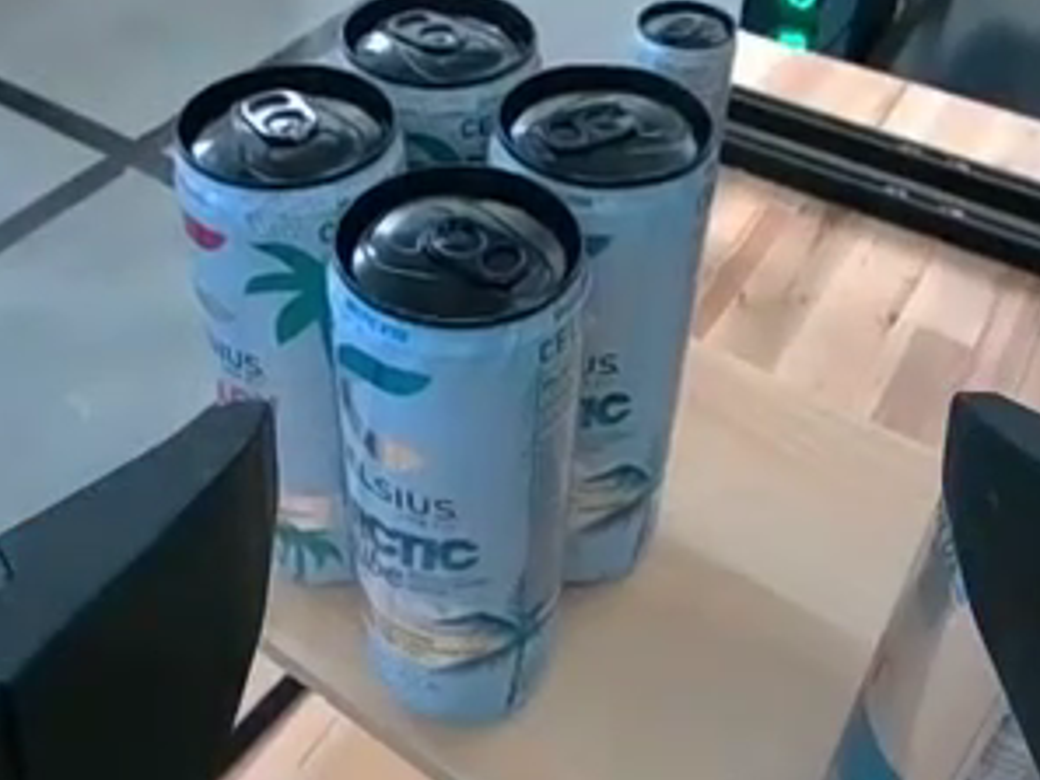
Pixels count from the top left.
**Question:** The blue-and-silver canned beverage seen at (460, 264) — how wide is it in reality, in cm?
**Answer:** 5.1 cm

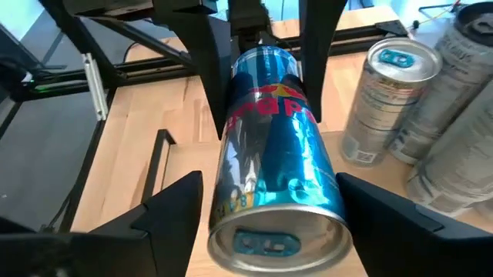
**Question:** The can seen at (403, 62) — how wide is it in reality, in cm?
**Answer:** 4.6 cm

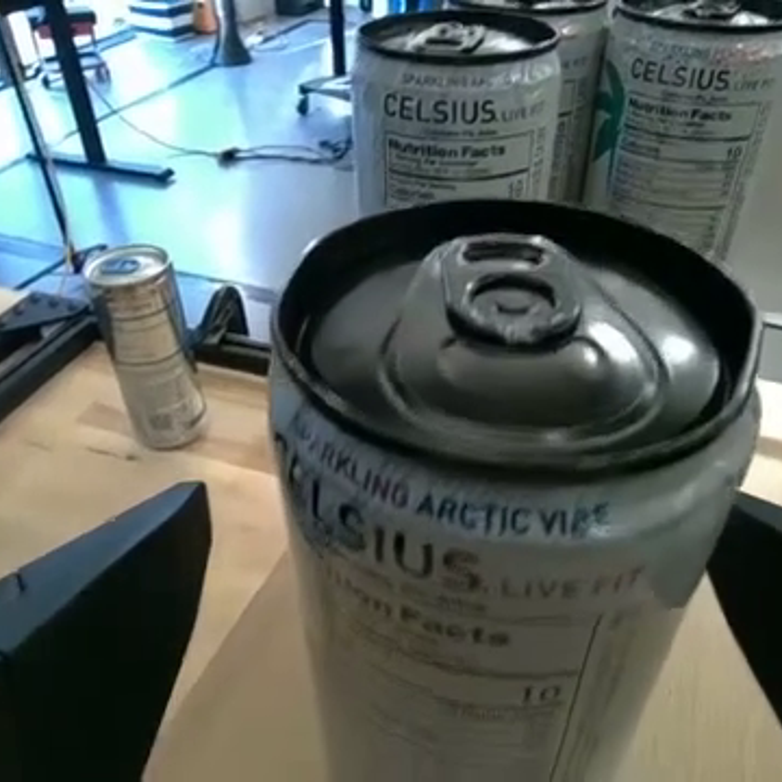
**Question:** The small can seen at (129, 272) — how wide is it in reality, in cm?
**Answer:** 4.6 cm

